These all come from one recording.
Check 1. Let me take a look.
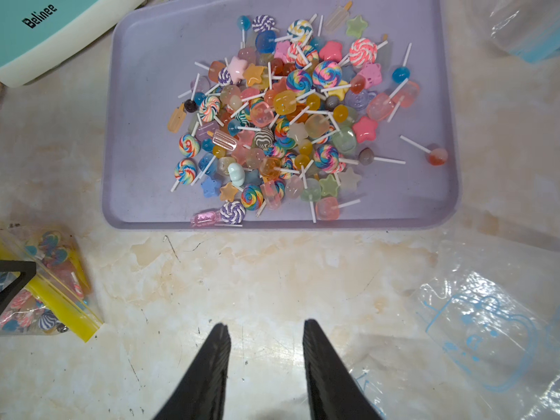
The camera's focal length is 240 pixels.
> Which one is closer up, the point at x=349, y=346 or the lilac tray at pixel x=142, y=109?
The point at x=349, y=346.
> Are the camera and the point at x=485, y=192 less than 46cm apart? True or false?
True.
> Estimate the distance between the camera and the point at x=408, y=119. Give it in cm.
23.9cm.
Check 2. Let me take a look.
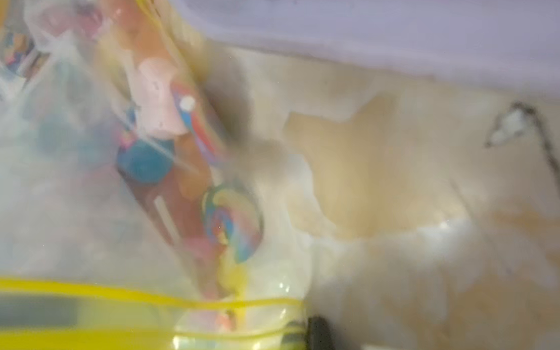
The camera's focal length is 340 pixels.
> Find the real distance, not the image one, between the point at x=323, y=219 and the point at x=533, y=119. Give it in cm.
5.8cm.
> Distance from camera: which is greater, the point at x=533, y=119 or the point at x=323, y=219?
The point at x=323, y=219.
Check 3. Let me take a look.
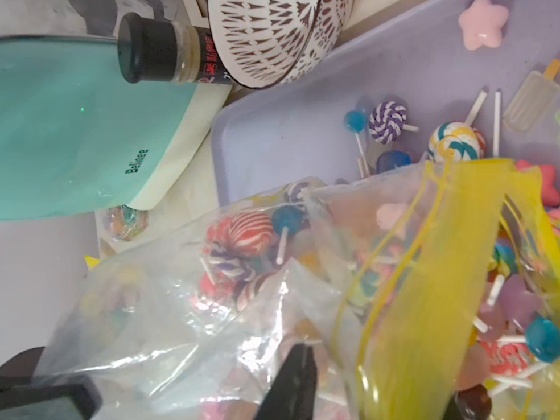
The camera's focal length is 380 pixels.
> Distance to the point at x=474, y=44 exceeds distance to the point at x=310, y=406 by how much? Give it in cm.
8.0cm.
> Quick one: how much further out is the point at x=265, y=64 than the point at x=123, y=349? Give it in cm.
9.0cm.
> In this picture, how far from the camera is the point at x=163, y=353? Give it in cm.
16.6cm.
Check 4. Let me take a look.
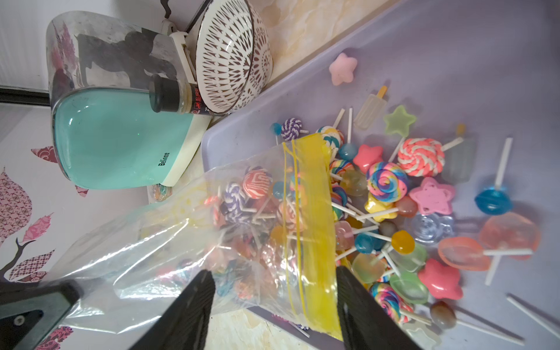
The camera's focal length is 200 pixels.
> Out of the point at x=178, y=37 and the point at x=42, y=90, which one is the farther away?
The point at x=42, y=90.
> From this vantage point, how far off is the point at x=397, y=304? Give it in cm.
15.5cm.
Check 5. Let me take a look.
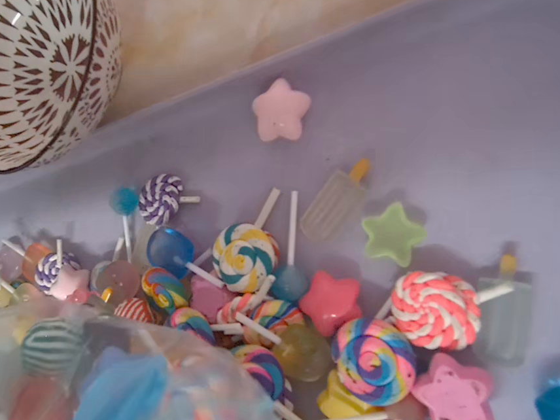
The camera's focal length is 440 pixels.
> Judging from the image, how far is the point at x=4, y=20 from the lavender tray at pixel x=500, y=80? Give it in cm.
24.1cm.
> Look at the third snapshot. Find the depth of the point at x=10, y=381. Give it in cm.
19.2cm.
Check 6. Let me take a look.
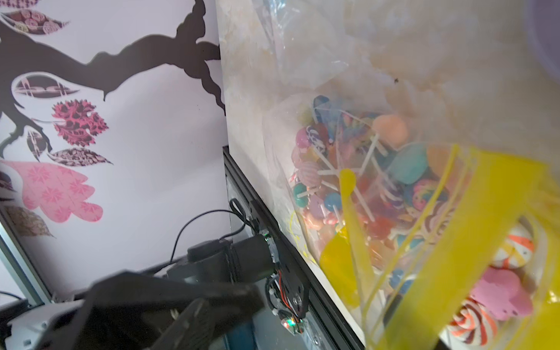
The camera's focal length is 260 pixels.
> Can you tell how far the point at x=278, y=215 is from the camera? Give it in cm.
38.6cm.
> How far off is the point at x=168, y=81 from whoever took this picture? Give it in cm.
54.0cm.
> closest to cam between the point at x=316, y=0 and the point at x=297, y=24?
The point at x=316, y=0.
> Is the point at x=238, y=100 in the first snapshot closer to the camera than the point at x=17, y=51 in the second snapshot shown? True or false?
False.
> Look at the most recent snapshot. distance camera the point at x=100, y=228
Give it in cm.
60.2cm.
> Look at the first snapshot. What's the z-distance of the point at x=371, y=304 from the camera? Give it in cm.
23.2cm.
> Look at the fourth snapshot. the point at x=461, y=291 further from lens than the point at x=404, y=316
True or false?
False.
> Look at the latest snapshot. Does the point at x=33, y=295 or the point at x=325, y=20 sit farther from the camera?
The point at x=33, y=295.
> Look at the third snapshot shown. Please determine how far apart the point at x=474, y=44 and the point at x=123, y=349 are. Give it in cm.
20.2cm.
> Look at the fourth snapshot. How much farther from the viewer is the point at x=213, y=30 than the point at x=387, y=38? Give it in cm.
9.2cm.
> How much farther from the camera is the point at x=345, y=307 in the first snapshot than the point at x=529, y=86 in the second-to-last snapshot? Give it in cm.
5.6cm.
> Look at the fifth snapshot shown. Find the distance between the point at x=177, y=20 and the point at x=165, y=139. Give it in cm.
5.7cm.
